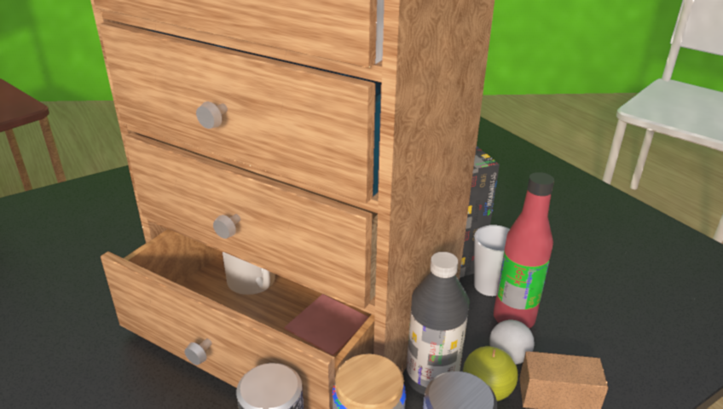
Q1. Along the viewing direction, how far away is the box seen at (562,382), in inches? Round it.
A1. 28

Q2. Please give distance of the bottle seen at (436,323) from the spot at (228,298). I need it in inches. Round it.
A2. 13

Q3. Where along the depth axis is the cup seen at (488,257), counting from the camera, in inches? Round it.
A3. 34

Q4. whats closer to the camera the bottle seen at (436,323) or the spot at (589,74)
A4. bottle seen at (436,323)

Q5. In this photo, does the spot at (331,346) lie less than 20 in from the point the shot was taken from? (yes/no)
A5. No

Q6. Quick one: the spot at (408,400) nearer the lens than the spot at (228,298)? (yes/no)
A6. Yes

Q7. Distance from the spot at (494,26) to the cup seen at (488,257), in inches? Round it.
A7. 96

